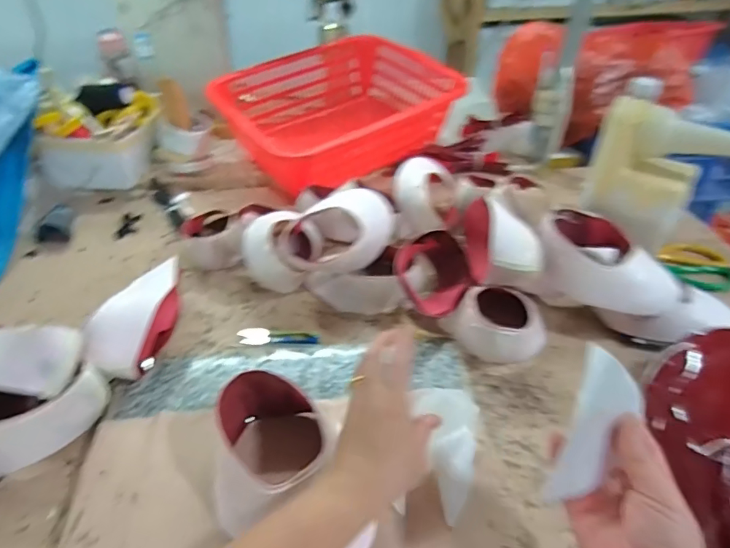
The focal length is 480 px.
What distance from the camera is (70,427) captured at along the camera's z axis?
475 mm

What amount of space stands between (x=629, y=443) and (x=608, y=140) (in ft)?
1.61

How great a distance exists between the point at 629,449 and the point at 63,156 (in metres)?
0.89

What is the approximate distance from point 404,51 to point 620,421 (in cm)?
87.9

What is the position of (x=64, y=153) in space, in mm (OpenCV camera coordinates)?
(-518, -206, 796)

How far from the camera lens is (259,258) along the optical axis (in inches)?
24.12

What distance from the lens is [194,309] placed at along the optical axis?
0.65m

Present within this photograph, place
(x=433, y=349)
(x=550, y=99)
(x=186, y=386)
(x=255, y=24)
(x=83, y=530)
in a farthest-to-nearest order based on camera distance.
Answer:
(x=255, y=24), (x=550, y=99), (x=433, y=349), (x=186, y=386), (x=83, y=530)

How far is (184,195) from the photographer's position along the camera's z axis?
85.7 centimetres

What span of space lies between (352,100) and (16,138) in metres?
0.66

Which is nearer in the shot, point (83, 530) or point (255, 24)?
point (83, 530)

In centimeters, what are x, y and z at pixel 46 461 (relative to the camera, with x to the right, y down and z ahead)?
(-32.5, 19.1, 47.1)

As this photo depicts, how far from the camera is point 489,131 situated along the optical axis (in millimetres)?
979

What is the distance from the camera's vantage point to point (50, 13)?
878mm

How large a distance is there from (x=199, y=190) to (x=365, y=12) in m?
1.54

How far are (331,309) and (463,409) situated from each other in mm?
248

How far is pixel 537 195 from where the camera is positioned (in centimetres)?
78.1

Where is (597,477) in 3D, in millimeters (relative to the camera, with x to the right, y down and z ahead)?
(163, 144, 357)

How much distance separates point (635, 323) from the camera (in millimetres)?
607

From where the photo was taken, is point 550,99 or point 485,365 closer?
point 485,365

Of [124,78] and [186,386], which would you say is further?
[124,78]

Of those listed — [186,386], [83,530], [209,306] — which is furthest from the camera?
[209,306]

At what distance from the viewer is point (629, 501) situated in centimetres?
33.8
